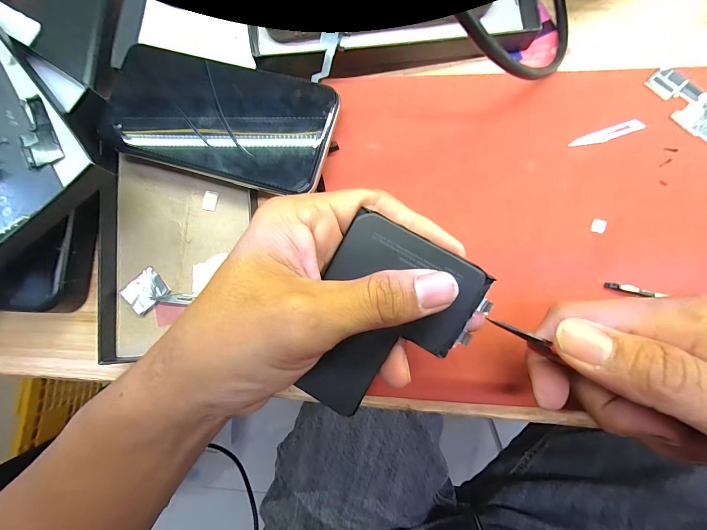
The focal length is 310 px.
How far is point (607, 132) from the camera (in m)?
0.176
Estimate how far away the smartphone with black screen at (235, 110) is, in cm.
18.3
